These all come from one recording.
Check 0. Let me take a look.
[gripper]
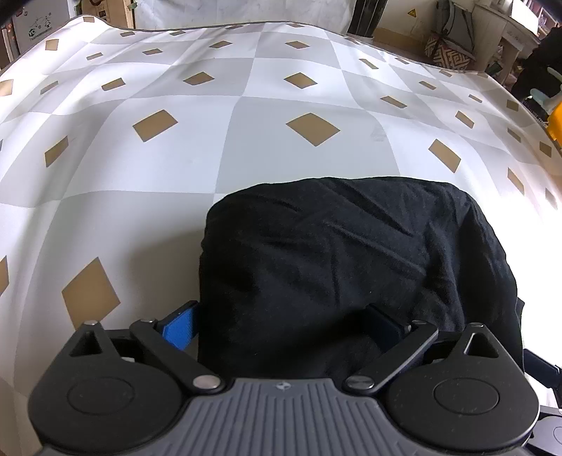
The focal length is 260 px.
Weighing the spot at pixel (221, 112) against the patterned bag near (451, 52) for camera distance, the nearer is the spot at pixel (221, 112).
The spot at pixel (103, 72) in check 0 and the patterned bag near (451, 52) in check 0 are 188.4 cm apart.
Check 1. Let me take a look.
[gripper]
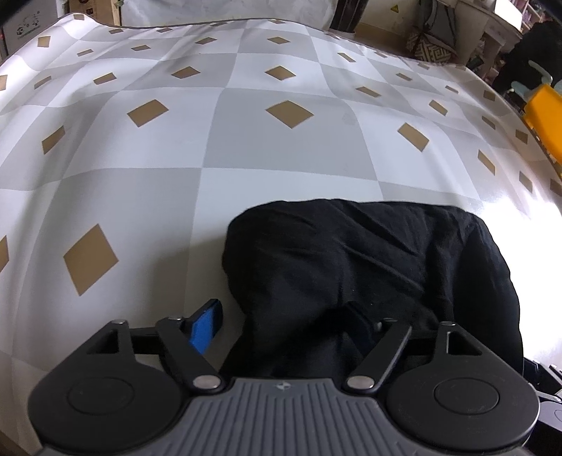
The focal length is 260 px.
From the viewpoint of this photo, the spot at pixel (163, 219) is 19.2 cm away.
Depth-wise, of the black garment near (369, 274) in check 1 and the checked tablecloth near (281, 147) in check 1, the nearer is the black garment.
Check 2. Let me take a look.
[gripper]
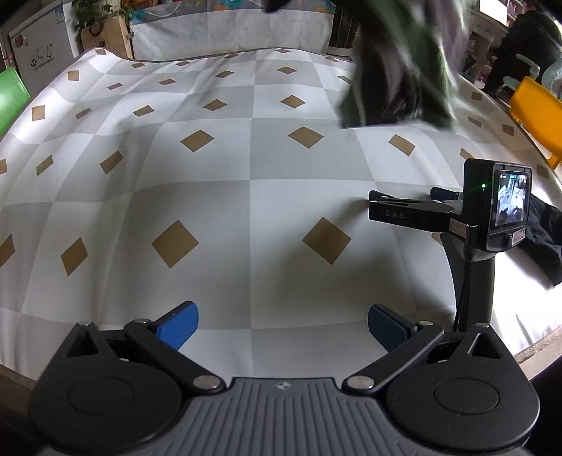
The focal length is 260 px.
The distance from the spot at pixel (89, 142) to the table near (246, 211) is 41.0 cm.
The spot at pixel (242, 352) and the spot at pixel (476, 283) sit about 24.1 cm from each other.
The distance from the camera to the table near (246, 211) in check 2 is 32.6 cm.
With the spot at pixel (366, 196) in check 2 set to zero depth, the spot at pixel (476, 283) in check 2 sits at -15.5 cm.
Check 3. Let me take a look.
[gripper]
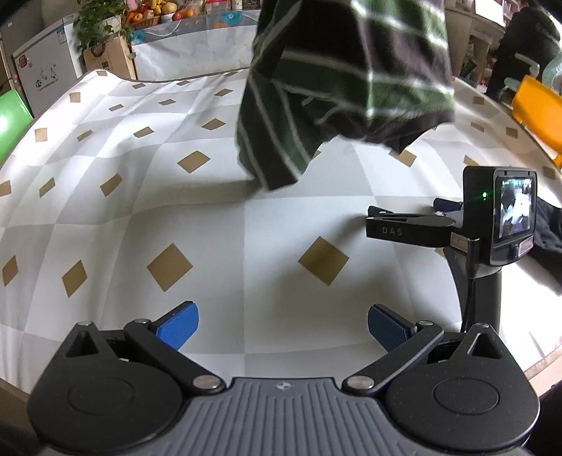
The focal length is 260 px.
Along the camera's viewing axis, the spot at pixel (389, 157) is 42.3 cm out.
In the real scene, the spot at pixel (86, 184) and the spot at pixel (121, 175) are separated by 8.1 cm, point to point.
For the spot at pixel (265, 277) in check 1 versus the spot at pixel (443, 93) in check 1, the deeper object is the spot at pixel (443, 93) in check 1.
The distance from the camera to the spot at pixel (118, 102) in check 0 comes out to 28.3 cm.
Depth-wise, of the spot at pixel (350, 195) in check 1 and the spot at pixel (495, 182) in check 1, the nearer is the spot at pixel (350, 195) in check 1.
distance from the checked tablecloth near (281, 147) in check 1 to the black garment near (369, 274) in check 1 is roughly 15.2 cm
